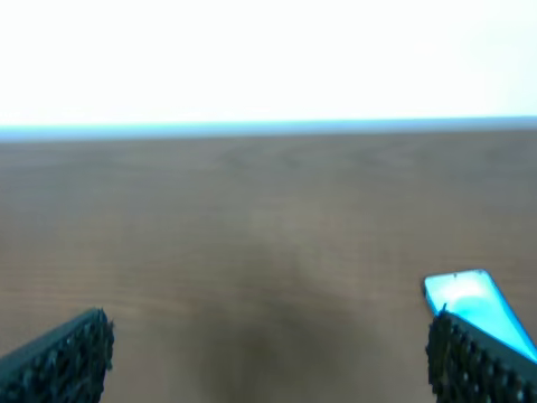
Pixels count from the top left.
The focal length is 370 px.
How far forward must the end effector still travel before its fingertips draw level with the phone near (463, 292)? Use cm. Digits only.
22.4
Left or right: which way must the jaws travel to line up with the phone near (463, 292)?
right
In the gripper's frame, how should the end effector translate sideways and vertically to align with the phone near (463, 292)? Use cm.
right 19.6, down 17.6
